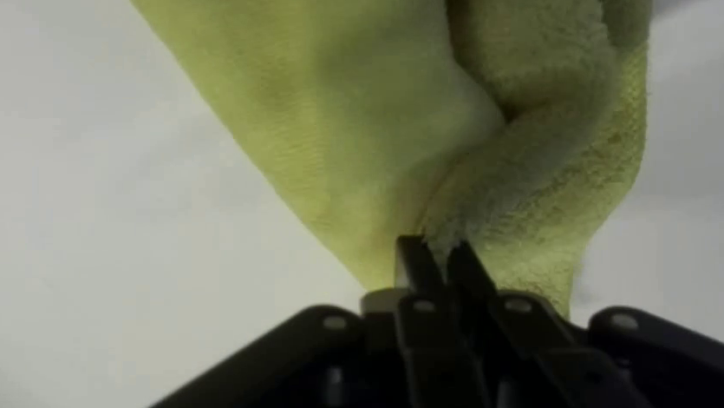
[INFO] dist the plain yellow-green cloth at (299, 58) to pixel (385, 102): 2.5 cm.
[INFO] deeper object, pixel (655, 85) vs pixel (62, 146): Pixel (62, 146).
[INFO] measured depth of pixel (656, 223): 20.8 cm.
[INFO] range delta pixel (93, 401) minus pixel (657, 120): 15.0 cm.
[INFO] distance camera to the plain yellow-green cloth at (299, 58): 15.8 cm.
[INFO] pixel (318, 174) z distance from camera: 17.6 cm.
